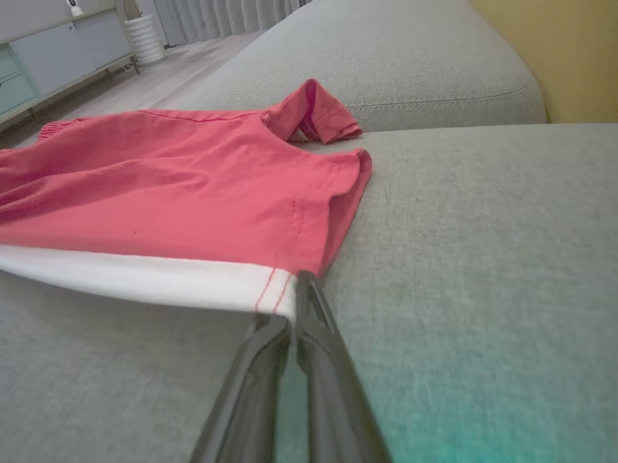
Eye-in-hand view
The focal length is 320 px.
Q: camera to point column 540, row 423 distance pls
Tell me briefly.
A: 8.3 centimetres, roughly.
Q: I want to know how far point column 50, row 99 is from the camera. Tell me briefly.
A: Depth: 228.8 centimetres.
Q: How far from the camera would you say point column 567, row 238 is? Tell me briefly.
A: About 13.4 centimetres from the camera.
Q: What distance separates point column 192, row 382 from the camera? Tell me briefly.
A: Depth: 10.6 centimetres.
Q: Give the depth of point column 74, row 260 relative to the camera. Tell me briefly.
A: Point column 74, row 260 sits about 14.2 centimetres away.
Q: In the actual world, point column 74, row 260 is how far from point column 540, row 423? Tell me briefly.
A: Straight line: 18.8 centimetres.
